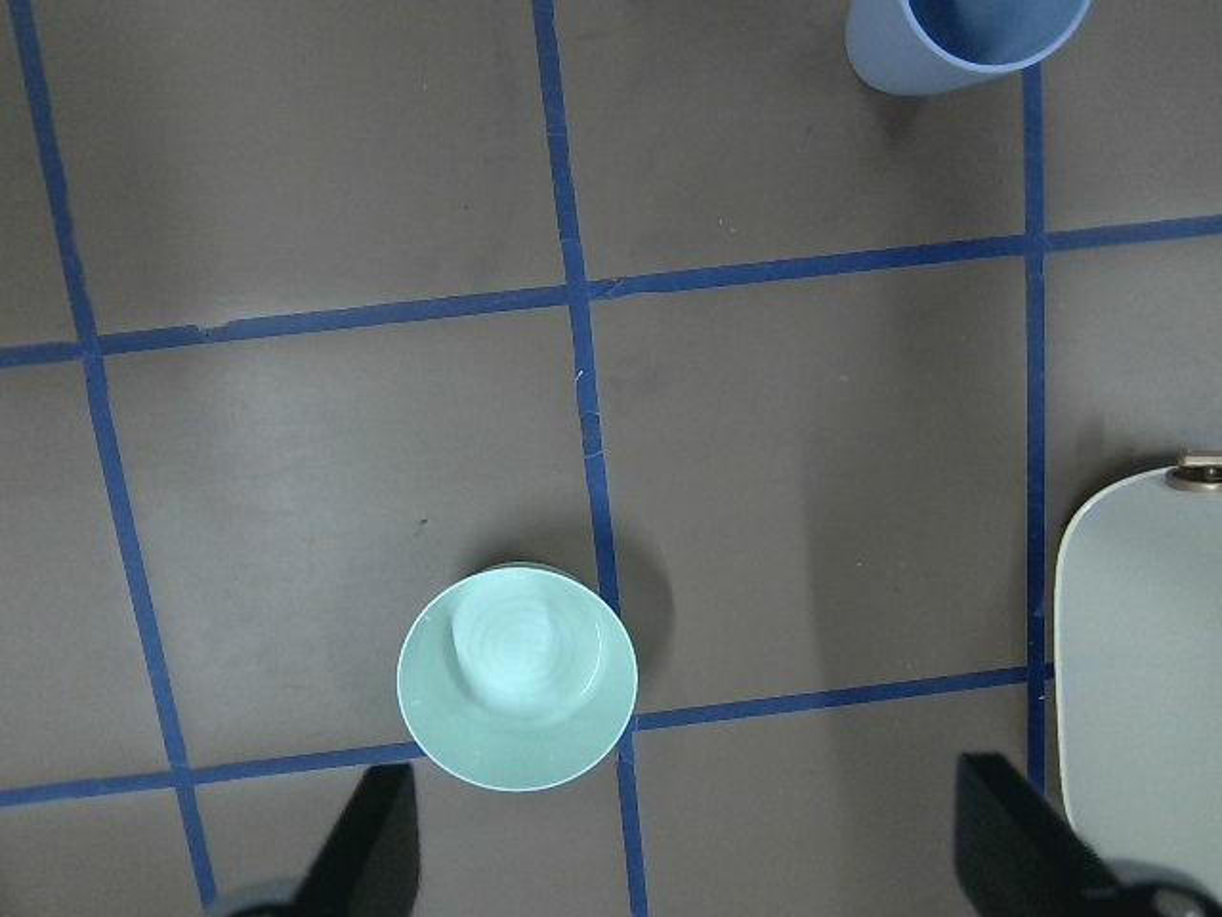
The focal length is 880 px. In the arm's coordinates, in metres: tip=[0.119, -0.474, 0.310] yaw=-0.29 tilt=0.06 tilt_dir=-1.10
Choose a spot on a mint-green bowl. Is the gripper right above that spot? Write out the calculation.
Mint-green bowl: pixel (518, 673)
Where the gripper would land: (615, 490)
Offset right in the image: about -0.055 m
Offset up in the image: about -0.100 m
Image right, in the arm's axes = (cos(yaw), sin(yaw)) = (cos(-0.29), sin(-0.29)) = (0.958, -0.286)
Image up, in the arm's axes = (-sin(yaw), cos(yaw)) = (0.286, 0.958)
Move = offset right * image right + offset up * image up = -0.055 * (0.958, -0.286) + (-0.100) * (0.286, 0.958) = (-0.081, -0.080) m
Target = tip + move = (0.119, -0.474) + (-0.081, -0.080) = (0.038, -0.554) m
Distance to move = sqrt((-0.081)^2 + (-0.080)^2) = 0.114 m
Lined up (within 0.02 m)? 0.114 >= 0.02, so no
